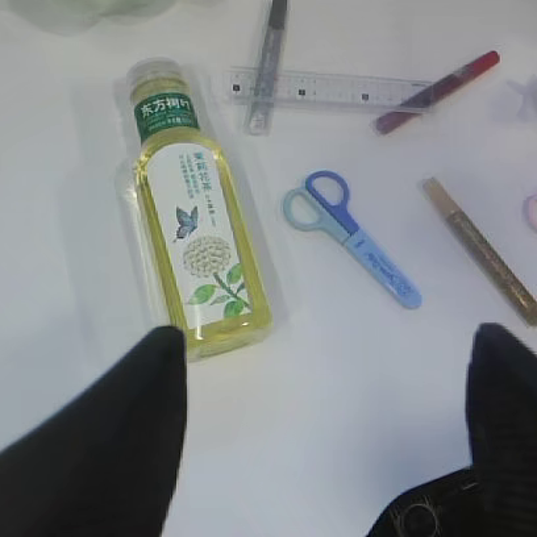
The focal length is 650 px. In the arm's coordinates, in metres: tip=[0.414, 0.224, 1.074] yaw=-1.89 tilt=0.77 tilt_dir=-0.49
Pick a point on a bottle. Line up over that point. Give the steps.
Bottle: pixel (215, 296)
Where the gripper would land: (239, 439)
Error right in the picture ≈ -0.020 m
Error up in the picture ≈ 0.074 m
Picture right, in the arm's axes = (cos(yaw), sin(yaw)) = (cos(-1.89), sin(-1.89)) = (-0.314, -0.949)
Picture up, in the arm's axes = (-sin(yaw), cos(yaw)) = (0.949, -0.314)
Move = error right × picture right + error up × picture up = -0.020 × (-0.314, -0.949) + 0.074 × (0.949, -0.314) = (0.077, -0.004) m
Target = tip + move = (0.414, 0.224) + (0.077, -0.004) = (0.491, 0.220) m
Distance to move = √(0.077² + (-0.004)²) = 0.077 m
Lined up before the move (within 0.02 m)? 0.077 ≥ 0.02, so no
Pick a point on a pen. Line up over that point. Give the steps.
Pen: pixel (487, 257)
Where the gripper would land: (239, 439)
Error right in the picture ≈ 0.172 m
Error up in the picture ≈ 0.124 m
Picture right, in the arm's axes = (cos(yaw), sin(yaw)) = (cos(-1.89), sin(-1.89)) = (-0.314, -0.949)
Picture up, in the arm's axes = (-sin(yaw), cos(yaw)) = (0.949, -0.314)
Move = error right × picture right + error up × picture up = 0.172 × (-0.314, -0.949) + 0.124 × (0.949, -0.314) = (0.064, -0.202) m
Target = tip + move = (0.414, 0.224) + (0.064, -0.202) = (0.478, 0.022) m
Distance to move = √(0.064² + (-0.202)²) = 0.212 m
Lined up before the move (within 0.02 m)? 0.212 ≥ 0.02, so no
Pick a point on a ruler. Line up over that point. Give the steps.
Ruler: pixel (308, 90)
Where the gripper would land: (239, 439)
Error right in the picture ≈ 0.041 m
Error up in the picture ≈ 0.257 m
Picture right, in the arm's axes = (cos(yaw), sin(yaw)) = (cos(-1.89), sin(-1.89)) = (-0.314, -0.949)
Picture up, in the arm's axes = (-sin(yaw), cos(yaw)) = (0.949, -0.314)
Move = error right × picture right + error up × picture up = 0.041 × (-0.314, -0.949) + 0.257 × (0.949, -0.314) = (0.231, -0.120) m
Target = tip + move = (0.414, 0.224) + (0.231, -0.120) = (0.645, 0.104) m
Distance to move = √(0.231² + (-0.120)²) = 0.260 m
Lined up before the move (within 0.02 m)? 0.260 ≥ 0.02, so no
